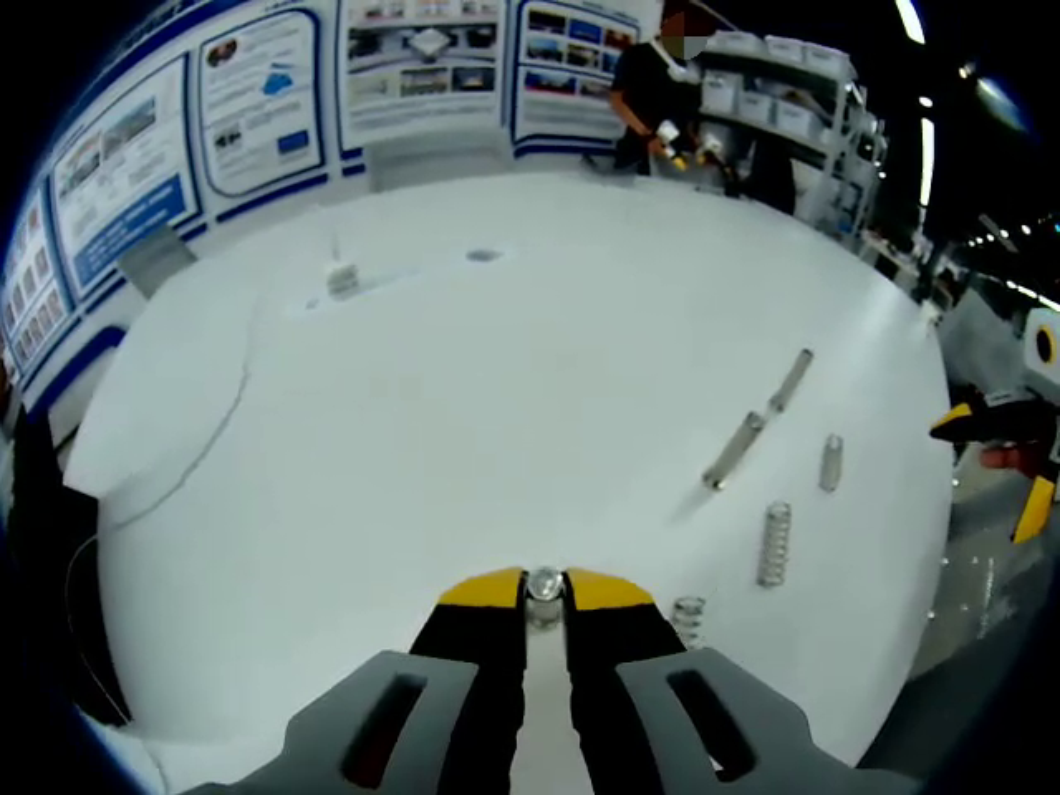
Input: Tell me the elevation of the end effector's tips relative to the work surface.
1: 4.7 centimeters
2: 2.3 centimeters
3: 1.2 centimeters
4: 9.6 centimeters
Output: 1
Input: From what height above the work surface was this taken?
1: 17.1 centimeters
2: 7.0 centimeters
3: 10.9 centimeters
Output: 1
